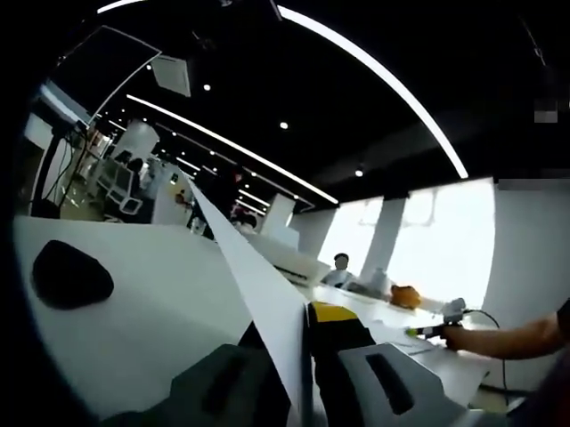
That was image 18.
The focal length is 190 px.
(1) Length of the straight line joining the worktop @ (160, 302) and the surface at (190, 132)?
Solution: 5.61m
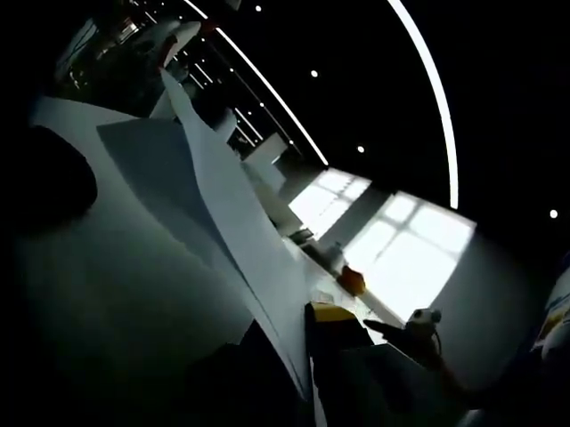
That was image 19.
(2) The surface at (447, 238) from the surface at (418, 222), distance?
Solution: 0.58m
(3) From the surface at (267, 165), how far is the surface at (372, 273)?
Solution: 2.21m
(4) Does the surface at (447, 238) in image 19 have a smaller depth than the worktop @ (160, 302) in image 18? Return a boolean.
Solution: false
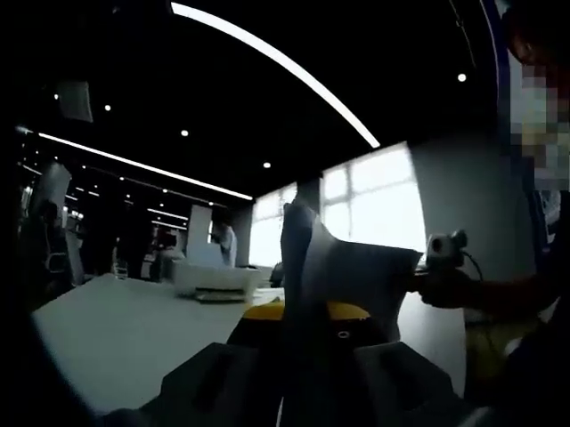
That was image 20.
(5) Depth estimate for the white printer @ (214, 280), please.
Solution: 0.74m
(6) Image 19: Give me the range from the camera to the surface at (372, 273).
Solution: 2.51m
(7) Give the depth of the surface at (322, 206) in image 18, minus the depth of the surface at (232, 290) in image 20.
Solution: 5.23m
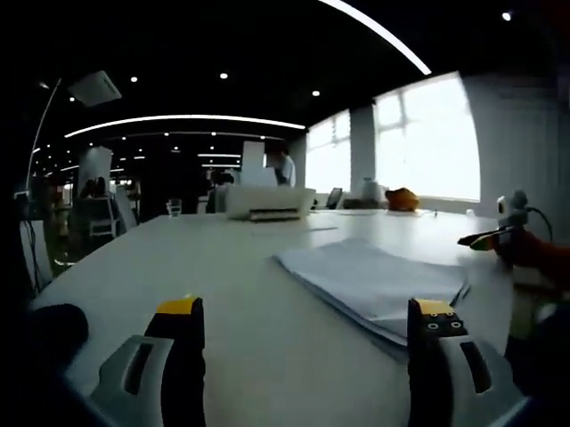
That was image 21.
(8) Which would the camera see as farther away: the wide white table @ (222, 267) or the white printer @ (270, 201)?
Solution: the white printer
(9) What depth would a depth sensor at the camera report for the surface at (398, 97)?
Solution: 2.27m
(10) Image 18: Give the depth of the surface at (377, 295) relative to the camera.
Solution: 2.23m
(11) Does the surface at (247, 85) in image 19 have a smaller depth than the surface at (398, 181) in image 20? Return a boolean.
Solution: false
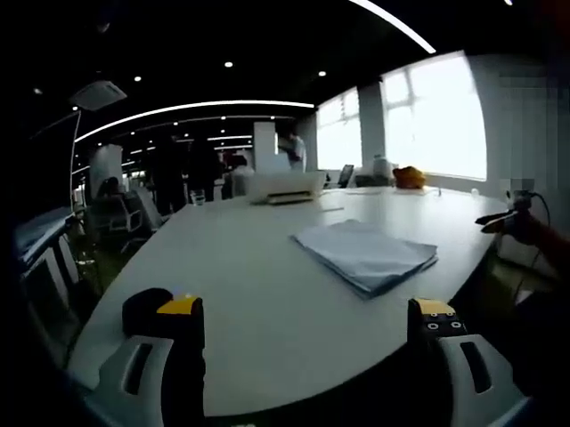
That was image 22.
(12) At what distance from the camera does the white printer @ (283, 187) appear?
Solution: 0.97m
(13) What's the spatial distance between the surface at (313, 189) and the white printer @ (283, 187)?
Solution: 0.17m
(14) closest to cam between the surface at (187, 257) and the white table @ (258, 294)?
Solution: the white table @ (258, 294)
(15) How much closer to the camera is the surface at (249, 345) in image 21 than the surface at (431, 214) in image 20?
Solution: 1.85m
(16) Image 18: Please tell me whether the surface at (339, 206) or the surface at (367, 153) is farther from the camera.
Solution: the surface at (339, 206)
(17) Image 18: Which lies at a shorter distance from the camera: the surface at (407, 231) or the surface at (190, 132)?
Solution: the surface at (407, 231)
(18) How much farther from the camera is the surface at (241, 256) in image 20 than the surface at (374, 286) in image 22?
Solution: 4.64m
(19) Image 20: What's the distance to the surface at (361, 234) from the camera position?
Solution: 2.68m
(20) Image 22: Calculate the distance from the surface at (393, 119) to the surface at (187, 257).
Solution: 3.21m
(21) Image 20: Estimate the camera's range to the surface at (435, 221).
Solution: 1.91m
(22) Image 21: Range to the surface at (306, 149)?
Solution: 4.78m
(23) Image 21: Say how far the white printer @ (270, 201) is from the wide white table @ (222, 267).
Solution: 0.60m
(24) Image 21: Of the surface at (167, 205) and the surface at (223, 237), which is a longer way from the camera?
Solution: the surface at (167, 205)
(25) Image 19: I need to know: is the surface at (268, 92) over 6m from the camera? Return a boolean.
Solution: false
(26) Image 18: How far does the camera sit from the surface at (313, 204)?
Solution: 6.14m
